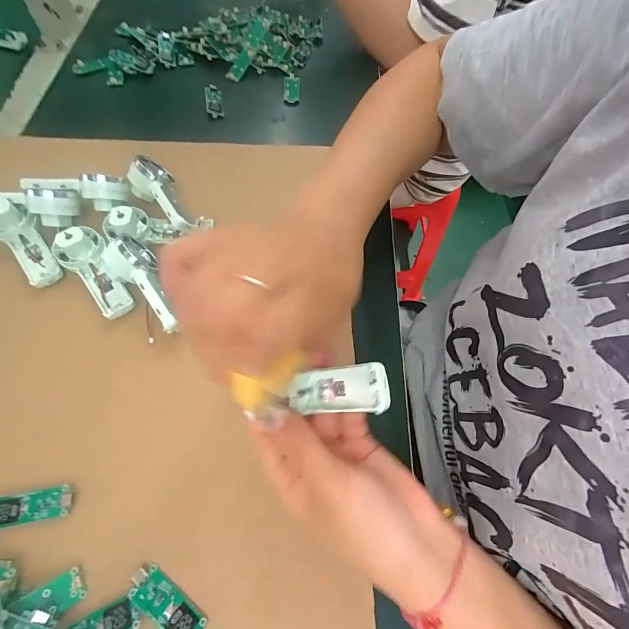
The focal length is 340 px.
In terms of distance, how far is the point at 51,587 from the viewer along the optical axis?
8.16 inches

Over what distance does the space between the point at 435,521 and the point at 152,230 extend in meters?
0.313

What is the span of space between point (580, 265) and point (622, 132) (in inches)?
2.79

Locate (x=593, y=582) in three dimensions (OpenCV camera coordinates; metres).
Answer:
(0.121, 0.116, 0.149)

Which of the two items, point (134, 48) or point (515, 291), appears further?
point (134, 48)

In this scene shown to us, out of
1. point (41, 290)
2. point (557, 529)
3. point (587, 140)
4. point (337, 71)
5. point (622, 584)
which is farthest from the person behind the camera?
point (337, 71)

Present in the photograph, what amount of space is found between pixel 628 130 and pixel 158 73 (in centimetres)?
48.2

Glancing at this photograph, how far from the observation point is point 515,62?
0.219 meters

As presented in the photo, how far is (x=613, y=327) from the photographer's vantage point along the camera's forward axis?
0.521 ft

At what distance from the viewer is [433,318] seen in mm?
363

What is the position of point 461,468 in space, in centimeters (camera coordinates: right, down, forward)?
(10.1, 10.6, 23.6)

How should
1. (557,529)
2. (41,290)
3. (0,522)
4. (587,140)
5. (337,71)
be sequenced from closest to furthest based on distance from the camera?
(557,529)
(587,140)
(0,522)
(41,290)
(337,71)

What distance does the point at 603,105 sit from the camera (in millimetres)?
180

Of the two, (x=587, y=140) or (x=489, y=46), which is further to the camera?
(x=489, y=46)

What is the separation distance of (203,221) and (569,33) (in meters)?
0.285

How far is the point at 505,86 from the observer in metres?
0.229

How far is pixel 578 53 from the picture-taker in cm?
19.0

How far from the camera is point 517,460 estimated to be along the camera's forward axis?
19.5 centimetres

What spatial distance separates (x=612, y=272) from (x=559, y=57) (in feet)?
0.443

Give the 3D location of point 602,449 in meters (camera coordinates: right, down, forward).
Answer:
(0.130, 0.061, 0.155)

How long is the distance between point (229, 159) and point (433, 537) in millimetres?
376

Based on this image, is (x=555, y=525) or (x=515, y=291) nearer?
(x=555, y=525)

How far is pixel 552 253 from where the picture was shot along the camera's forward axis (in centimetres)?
18.7
